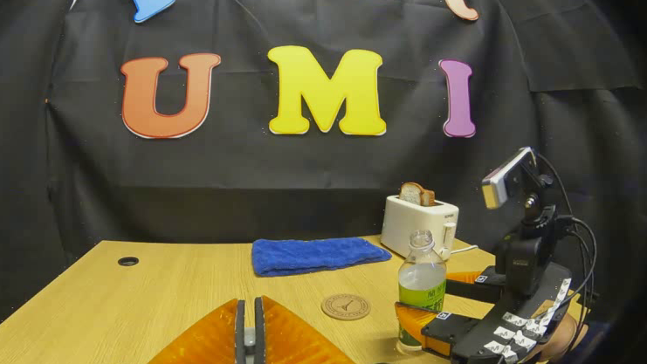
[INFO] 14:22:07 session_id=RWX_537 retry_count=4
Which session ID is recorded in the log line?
RWX_537

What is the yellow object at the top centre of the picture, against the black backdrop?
A letter M

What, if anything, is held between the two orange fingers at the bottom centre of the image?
Nothing

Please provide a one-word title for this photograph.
Tabletop

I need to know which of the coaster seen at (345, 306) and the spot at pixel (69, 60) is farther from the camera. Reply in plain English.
Farther: the spot at pixel (69, 60)

